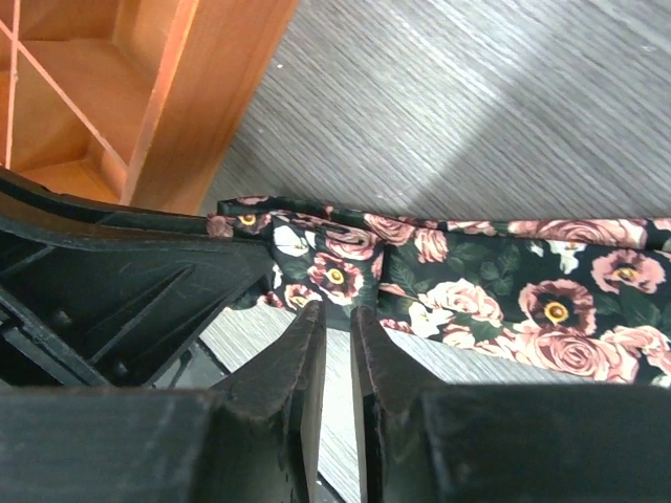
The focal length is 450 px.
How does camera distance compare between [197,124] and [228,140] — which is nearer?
[197,124]

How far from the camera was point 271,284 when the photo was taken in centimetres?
20.1

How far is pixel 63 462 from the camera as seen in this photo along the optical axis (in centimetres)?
3.0

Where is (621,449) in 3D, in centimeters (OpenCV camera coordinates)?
(2.0, 1.4, 3.0)

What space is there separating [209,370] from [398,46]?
0.758ft

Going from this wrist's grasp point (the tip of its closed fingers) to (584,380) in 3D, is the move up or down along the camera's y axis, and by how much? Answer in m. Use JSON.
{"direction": "down", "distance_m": 0.025}

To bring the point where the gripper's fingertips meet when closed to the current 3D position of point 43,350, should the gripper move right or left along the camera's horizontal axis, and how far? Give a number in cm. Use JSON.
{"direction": "left", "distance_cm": 9.1}

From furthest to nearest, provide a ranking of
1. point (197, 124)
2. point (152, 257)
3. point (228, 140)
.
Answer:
1. point (228, 140)
2. point (197, 124)
3. point (152, 257)

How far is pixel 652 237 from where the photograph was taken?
0.129 m

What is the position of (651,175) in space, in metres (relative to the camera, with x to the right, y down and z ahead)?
(0.093, -0.022, 0.130)

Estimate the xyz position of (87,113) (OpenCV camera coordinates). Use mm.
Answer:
(-105, -58, 194)

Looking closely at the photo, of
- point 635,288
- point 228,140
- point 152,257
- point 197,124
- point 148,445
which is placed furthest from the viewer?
point 228,140

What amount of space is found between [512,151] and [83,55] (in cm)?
19.9

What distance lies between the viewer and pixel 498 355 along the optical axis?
17.1 cm

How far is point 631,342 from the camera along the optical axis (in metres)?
0.137

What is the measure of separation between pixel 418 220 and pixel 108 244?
4.39 inches

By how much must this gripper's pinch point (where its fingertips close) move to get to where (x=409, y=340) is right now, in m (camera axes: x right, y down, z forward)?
(0.033, 0.020, 0.053)

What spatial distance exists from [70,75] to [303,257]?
0.435 feet

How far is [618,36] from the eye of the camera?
12.3 cm

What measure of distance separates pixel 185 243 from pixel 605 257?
14.1 cm

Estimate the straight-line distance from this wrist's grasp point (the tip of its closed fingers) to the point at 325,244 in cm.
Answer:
3.8

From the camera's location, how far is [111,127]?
0.642 feet

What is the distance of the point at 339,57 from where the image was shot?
17.2cm

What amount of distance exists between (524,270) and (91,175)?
25.5 cm

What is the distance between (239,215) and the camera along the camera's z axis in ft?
0.629

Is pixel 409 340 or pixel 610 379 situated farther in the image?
pixel 409 340
